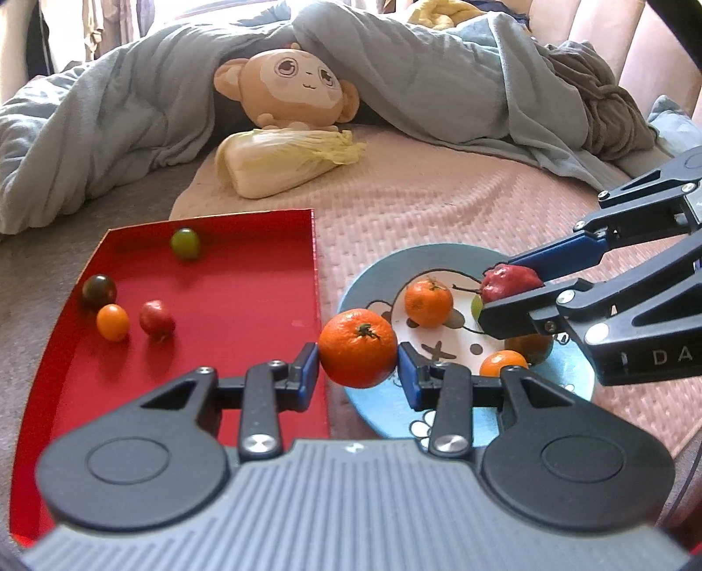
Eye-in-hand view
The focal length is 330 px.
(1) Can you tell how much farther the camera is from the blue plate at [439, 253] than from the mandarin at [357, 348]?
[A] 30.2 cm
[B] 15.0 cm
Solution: B
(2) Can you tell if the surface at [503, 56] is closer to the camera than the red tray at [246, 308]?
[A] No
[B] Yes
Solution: A
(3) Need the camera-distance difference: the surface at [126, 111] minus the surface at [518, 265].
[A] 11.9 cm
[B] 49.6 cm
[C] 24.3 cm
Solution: C
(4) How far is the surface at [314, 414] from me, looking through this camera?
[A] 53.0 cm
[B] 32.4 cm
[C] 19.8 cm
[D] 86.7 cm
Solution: C
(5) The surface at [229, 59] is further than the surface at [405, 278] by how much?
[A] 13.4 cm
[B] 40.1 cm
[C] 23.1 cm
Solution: A
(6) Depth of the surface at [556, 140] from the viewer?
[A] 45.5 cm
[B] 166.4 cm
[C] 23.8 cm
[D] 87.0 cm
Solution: A
